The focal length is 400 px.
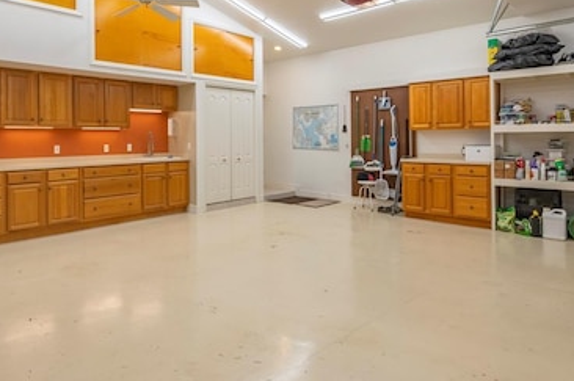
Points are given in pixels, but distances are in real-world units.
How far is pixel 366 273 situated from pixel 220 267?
141 cm

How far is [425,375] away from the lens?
7.75ft

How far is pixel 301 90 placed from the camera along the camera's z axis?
8760mm

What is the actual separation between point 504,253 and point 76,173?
5421 millimetres

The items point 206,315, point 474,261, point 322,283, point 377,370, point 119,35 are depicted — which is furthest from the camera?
point 119,35

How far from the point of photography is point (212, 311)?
9.99 feet

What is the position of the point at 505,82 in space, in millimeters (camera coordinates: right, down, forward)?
(3156, -1631, 5972)

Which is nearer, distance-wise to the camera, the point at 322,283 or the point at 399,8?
the point at 322,283

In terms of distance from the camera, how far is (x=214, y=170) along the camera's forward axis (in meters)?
7.10

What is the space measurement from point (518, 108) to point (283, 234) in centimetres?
362

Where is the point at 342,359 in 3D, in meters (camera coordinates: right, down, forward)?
(0.30, 0.95, 2.47)

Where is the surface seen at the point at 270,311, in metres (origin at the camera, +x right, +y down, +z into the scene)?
(-0.15, 0.87, 3.08)

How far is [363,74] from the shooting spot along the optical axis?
25.4ft

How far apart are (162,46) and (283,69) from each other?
145 inches

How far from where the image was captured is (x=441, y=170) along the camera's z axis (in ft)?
20.6

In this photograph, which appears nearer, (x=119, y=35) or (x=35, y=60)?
(x=35, y=60)

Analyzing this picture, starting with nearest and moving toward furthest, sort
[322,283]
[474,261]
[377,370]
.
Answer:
[377,370] → [322,283] → [474,261]

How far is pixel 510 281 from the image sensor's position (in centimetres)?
386

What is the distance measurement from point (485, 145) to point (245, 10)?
456cm

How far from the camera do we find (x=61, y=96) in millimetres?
5213

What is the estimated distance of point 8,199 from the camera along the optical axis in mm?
4656

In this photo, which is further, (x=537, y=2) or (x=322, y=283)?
(x=537, y=2)

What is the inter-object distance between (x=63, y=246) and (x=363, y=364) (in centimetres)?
384
